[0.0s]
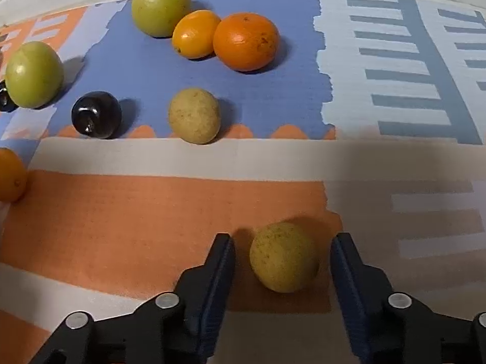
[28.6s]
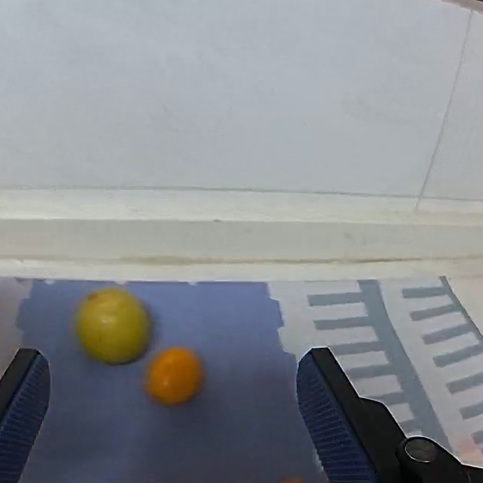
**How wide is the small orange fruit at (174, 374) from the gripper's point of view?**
approximately 3.3 cm

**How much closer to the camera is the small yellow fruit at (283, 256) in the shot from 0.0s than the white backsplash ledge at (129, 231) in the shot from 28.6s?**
27.6 cm

